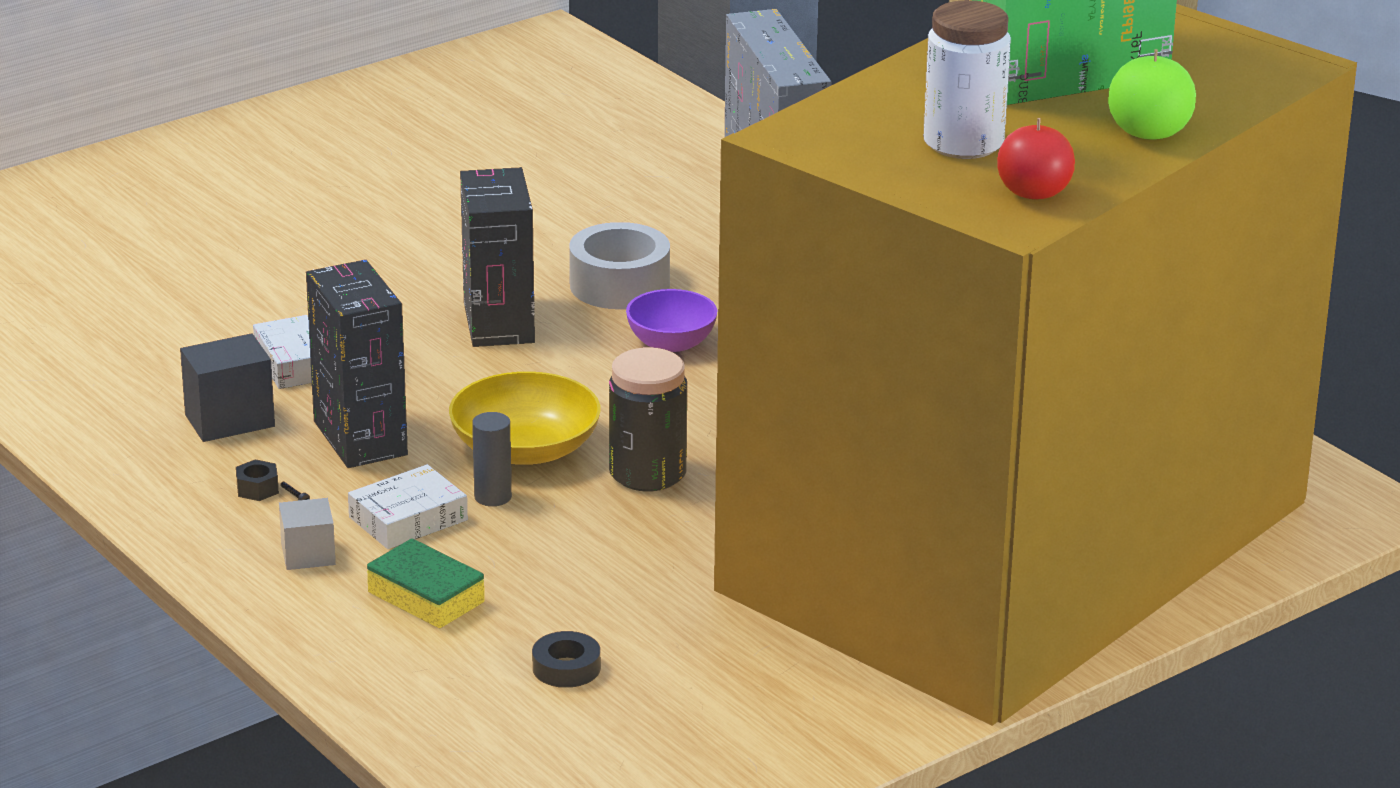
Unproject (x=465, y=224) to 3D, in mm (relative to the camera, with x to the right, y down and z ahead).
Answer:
(-239, -173, 3457)

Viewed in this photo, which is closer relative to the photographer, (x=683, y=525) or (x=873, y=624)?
(x=873, y=624)

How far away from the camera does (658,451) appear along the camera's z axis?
3209 millimetres

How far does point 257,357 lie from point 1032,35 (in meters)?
0.861

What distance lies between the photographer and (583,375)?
342.9cm

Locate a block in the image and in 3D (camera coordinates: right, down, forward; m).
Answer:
(307, 533), at (-0.358, 0.127, 3.096)

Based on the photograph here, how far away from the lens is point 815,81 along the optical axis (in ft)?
11.164

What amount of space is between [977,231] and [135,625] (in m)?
1.802

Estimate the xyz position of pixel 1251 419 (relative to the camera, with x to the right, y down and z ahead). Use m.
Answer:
(0.501, 0.023, 3.085)

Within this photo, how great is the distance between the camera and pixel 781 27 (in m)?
3.517

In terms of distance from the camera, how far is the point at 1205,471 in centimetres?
304.9

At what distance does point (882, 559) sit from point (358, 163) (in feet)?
3.743

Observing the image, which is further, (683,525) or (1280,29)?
(1280,29)

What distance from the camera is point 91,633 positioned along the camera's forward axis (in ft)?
13.690

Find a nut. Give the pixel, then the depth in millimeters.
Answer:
(257, 480), 3207 millimeters

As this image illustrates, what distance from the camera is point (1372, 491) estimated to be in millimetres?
3252

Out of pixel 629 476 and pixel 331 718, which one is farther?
pixel 629 476

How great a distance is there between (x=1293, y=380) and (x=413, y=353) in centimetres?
90.6

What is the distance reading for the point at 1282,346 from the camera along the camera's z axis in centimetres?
308.2
